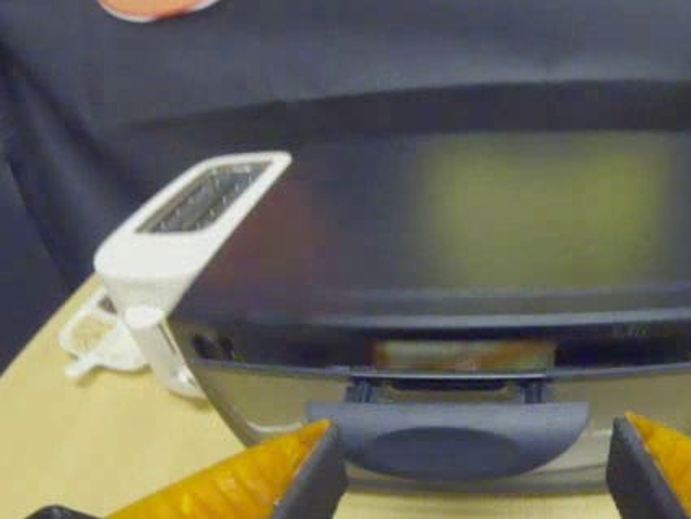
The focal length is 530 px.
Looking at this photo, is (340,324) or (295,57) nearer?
(340,324)

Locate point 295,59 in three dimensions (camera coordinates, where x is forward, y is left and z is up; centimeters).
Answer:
(59.4, 7.1, 26.8)

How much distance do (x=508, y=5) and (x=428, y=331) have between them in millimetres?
500

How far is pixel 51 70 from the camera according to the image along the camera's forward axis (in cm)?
66.4

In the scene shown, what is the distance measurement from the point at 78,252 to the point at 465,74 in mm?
658

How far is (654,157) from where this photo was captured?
0.949ft

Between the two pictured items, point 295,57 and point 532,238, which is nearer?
point 532,238

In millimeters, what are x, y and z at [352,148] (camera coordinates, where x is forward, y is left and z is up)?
(373, -2, 90)

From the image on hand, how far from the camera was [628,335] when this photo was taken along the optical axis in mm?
180

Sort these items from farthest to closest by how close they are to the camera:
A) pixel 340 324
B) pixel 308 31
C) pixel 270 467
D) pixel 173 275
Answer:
1. pixel 308 31
2. pixel 173 275
3. pixel 340 324
4. pixel 270 467

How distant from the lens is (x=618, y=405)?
0.654 ft

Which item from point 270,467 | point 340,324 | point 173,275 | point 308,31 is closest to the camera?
point 270,467

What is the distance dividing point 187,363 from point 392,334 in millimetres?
105

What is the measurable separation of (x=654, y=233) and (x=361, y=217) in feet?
0.489

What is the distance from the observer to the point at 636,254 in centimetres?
20.9

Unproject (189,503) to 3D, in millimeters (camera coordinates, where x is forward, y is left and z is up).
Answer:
(107, 39, -63)

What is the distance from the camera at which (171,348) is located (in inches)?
15.33

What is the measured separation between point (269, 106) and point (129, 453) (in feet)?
1.515

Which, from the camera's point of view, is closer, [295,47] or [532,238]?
[532,238]

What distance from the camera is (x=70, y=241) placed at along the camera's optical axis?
2.583 ft

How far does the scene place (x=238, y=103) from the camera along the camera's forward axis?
632 millimetres

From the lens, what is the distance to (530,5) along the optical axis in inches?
20.09

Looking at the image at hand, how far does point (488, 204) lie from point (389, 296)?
0.303 ft
